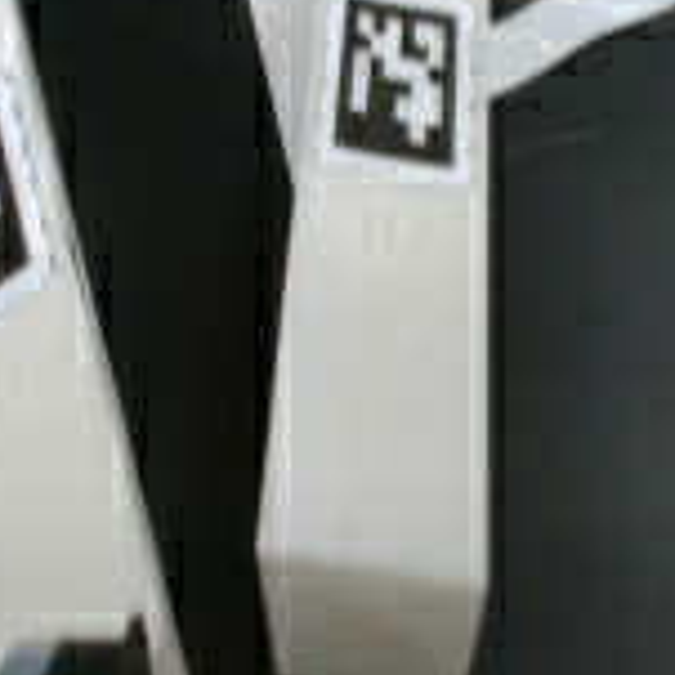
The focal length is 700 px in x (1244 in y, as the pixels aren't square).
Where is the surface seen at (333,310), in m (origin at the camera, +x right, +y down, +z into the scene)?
(-0.001, -0.002, 0.102)

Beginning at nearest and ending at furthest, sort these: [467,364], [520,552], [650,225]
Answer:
[467,364], [520,552], [650,225]

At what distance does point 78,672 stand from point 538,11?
128 millimetres

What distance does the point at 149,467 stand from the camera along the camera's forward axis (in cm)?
13.0

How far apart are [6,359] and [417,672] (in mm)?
64

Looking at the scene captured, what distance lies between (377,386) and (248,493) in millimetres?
39

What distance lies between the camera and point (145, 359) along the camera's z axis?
137 millimetres

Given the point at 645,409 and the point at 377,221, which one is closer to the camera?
the point at 377,221

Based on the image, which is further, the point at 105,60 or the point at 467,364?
the point at 105,60

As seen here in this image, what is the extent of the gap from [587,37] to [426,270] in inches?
3.09

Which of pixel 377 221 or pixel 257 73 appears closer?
pixel 377 221

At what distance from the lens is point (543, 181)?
147 millimetres

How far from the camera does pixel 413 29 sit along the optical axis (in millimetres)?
120

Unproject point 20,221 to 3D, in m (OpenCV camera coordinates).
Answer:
(-0.046, -0.010, 0.109)

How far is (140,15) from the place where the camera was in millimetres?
165

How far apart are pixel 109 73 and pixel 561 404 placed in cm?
10.4

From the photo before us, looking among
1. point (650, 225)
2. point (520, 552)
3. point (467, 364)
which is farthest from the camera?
point (650, 225)

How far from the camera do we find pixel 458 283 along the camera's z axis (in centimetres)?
10.3

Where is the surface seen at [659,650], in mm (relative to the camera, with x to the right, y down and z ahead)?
(55, 30, 116)

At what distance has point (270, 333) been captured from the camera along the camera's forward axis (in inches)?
5.44

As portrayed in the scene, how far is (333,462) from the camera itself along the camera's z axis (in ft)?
0.311

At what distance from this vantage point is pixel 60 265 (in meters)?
0.107
